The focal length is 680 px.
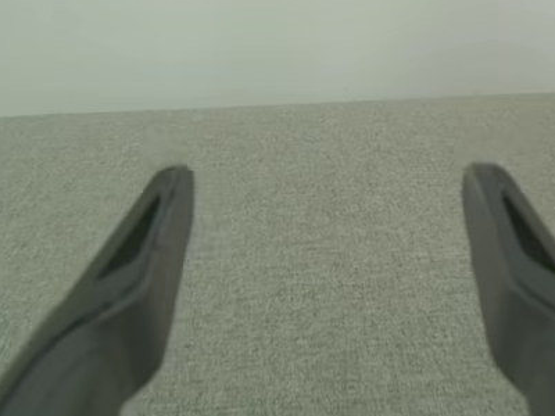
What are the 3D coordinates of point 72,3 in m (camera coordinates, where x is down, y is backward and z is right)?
(-0.163, -0.533, -0.164)

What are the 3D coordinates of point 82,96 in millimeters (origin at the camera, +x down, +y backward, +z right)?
(-94, -573, -165)

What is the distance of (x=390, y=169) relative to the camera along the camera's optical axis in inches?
13.05

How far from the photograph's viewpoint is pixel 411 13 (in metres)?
0.54

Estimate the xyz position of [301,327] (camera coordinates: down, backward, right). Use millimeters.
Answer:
(42, -247, 8)

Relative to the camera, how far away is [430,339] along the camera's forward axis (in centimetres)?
23.8

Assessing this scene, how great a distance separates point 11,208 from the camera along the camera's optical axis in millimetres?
326

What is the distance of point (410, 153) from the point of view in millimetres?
347

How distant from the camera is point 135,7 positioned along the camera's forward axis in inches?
21.10

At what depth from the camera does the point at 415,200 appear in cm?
30.6

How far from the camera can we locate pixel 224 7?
1.761 ft

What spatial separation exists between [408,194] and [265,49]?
0.28 m

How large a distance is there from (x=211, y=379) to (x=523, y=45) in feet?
1.46

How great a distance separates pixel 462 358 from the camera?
23.0 cm

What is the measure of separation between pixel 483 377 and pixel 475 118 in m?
0.20

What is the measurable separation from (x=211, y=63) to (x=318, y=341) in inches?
14.46

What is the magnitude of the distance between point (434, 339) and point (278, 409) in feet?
0.19
